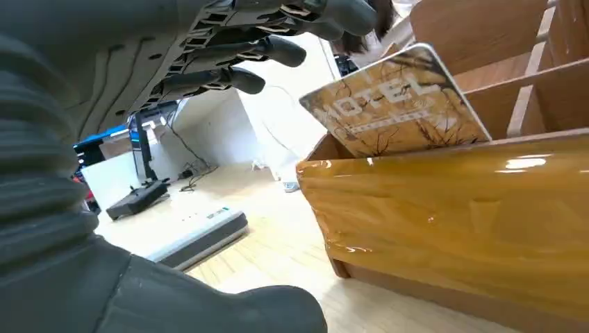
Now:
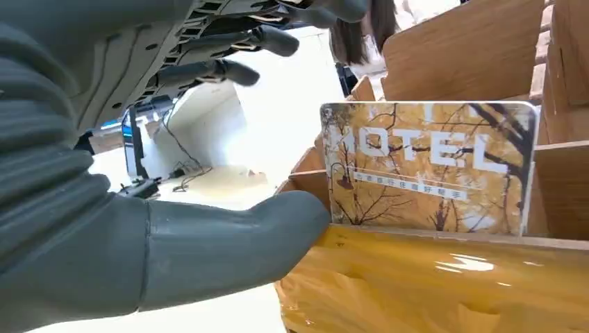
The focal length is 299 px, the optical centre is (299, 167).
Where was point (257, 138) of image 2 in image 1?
[261, 133]
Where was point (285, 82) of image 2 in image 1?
[286, 77]
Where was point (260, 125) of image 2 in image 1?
[263, 119]
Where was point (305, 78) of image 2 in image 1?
[306, 71]
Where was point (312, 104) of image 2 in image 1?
hidden
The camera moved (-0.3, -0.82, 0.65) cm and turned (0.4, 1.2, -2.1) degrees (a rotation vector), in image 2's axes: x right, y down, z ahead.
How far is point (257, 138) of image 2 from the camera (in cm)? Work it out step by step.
Match in image 1: (261, 133)
Lens distortion: small
With the camera's turn undone = (261, 133) rotated by (-0.4, -1.2, 2.1) degrees = (256, 134)
Parallax in y = 134 - 138 = -4 px, too small to triangulate
Estimated depth ~ 46.5 cm
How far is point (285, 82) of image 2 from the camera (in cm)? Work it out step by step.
Match in image 1: (286, 77)
Lens distortion: small
With the camera's turn undone = (286, 77) rotated by (-0.4, -1.2, 2.1) degrees = (283, 79)
Parallax in y = 79 - 82 = -3 px, too small to triangulate
Estimated depth ~ 49.1 cm
